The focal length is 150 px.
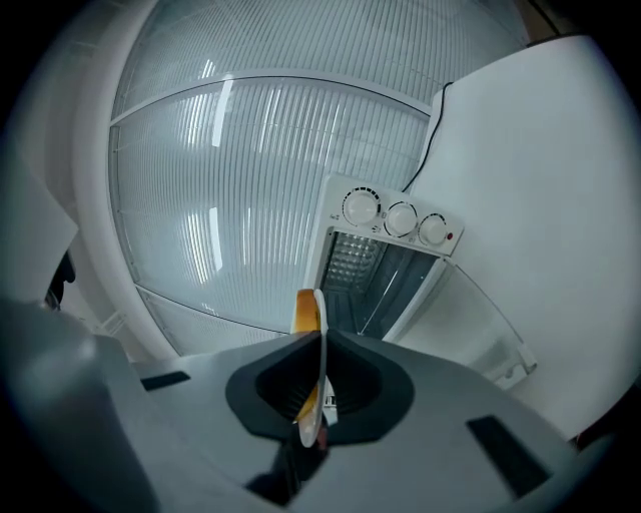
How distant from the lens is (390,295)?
35.6 cm

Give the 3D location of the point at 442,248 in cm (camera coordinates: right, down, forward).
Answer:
(20.9, -1.2, 22.3)

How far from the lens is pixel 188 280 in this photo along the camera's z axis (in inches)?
25.08

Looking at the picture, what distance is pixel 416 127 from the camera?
34.1cm

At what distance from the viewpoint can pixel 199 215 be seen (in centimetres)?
48.3

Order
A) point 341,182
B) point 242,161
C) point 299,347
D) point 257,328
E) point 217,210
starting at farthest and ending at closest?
point 257,328 → point 217,210 → point 242,161 → point 341,182 → point 299,347

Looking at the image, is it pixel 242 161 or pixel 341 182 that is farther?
pixel 242 161

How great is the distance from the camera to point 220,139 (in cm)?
36.3

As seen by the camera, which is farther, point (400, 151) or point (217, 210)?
point (217, 210)

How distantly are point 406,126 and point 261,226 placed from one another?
581mm

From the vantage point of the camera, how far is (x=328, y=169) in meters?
0.420

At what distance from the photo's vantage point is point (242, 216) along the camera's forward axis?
1.604ft

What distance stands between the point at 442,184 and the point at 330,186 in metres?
0.305

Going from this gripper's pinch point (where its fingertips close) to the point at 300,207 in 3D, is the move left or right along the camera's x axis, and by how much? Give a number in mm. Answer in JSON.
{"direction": "left", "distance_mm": 64}

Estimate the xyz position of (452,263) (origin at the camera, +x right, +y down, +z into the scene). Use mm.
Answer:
(243, 13, 232)

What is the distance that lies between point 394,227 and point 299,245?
0.386m

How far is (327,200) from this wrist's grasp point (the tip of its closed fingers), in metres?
0.152

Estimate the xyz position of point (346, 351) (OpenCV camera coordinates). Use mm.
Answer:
(13, 54, 77)

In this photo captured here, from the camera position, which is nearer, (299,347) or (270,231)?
(299,347)

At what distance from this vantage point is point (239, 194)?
454mm

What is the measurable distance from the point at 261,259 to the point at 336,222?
0.448 metres

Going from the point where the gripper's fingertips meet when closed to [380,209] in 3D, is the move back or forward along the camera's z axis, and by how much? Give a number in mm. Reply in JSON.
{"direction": "forward", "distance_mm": 89}

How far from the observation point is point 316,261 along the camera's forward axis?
232mm

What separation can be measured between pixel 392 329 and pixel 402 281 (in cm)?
13.3

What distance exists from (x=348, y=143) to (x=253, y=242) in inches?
18.28

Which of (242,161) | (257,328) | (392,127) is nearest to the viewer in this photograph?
(392,127)

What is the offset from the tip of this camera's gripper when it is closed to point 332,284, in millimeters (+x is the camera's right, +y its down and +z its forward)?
(43, 53, 458)
